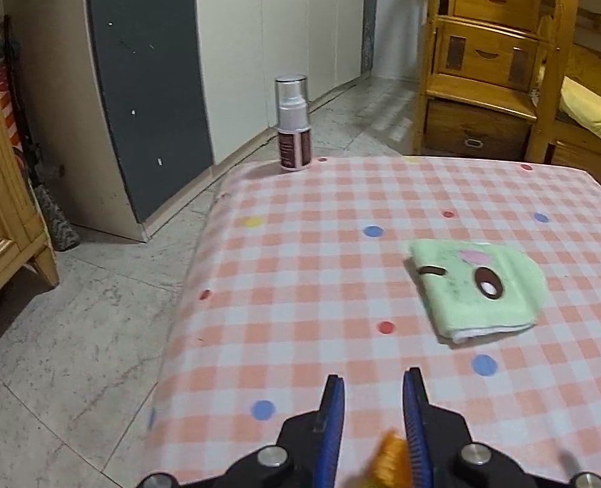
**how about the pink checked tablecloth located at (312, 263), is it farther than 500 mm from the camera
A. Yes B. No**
B

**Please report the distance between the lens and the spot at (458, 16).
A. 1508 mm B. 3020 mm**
A

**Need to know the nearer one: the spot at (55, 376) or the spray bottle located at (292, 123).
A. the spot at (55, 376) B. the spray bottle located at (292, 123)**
B

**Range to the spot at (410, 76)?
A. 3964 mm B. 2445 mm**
B

